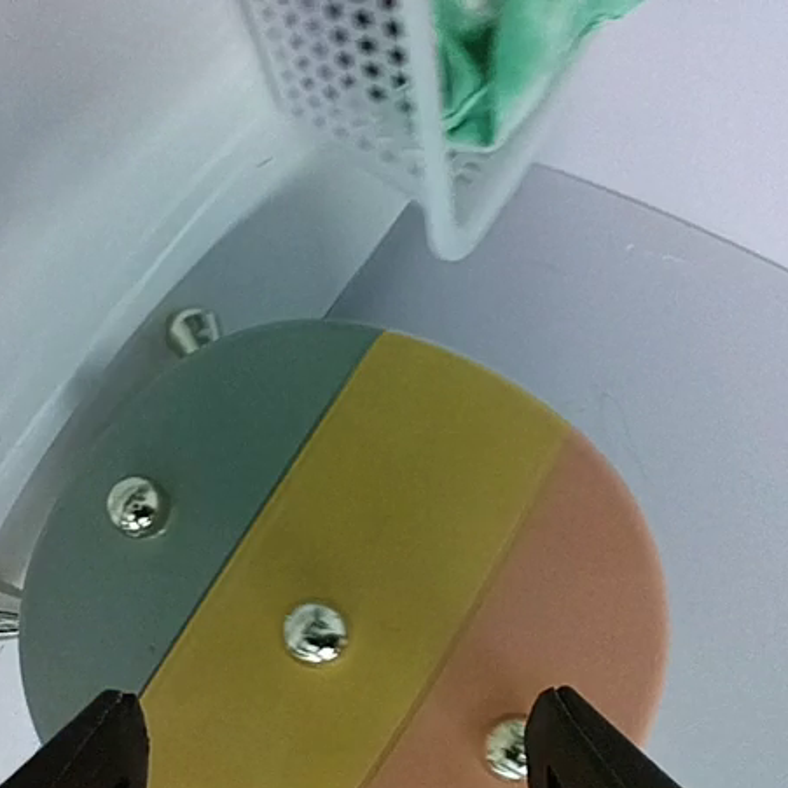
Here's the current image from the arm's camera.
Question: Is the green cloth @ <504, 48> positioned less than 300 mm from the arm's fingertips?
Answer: yes

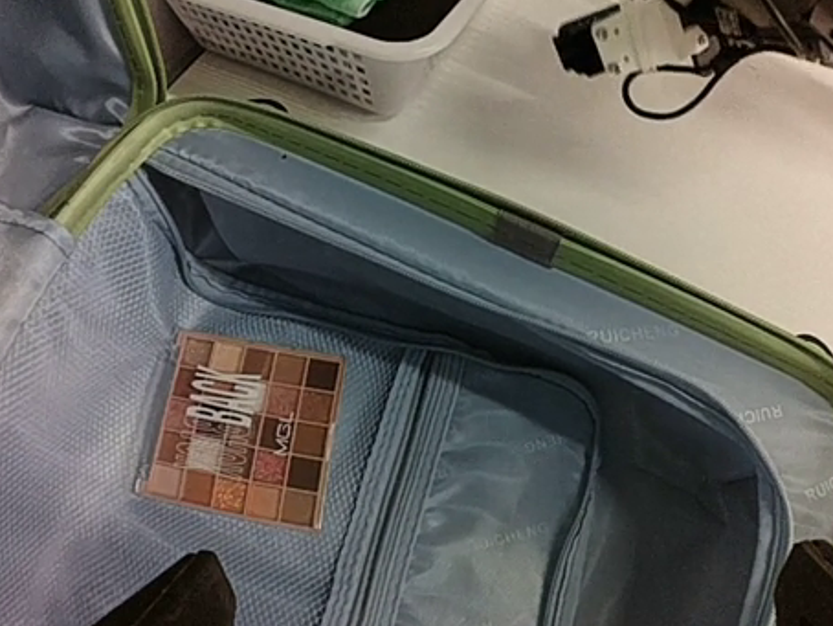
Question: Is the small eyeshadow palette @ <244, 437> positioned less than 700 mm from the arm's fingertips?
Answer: yes

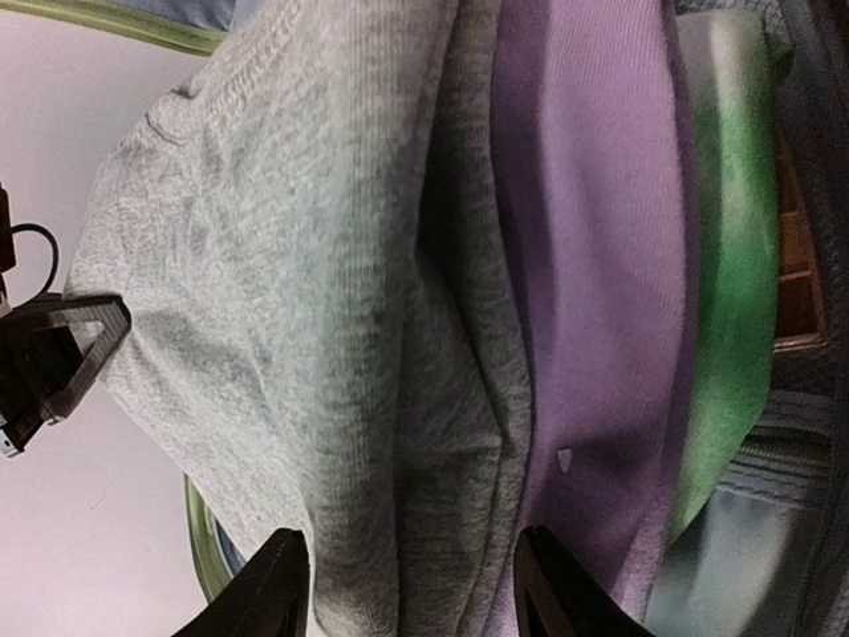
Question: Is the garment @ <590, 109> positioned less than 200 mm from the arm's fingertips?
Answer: yes

